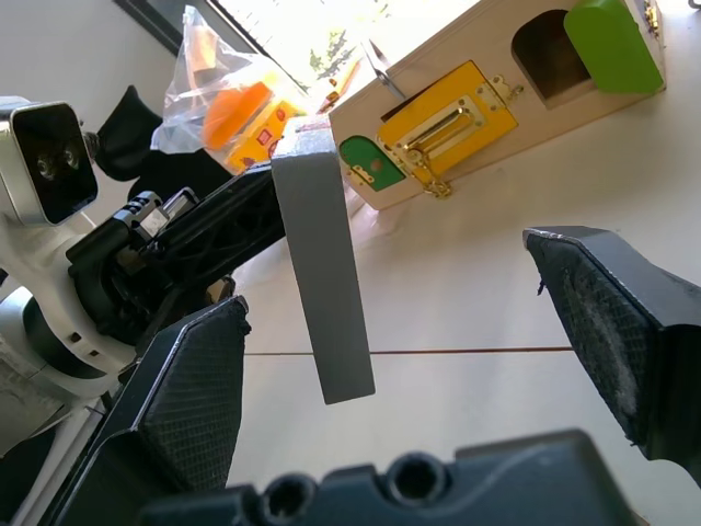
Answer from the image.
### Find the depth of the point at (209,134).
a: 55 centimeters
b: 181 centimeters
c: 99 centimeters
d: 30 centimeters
a

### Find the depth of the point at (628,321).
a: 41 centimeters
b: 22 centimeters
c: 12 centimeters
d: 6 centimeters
d

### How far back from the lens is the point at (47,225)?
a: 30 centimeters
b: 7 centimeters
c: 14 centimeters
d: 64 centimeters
c

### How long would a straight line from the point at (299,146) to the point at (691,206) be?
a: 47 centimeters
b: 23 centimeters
b

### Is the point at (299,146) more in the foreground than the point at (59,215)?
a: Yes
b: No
a

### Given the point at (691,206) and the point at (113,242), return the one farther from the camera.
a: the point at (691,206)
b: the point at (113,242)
a

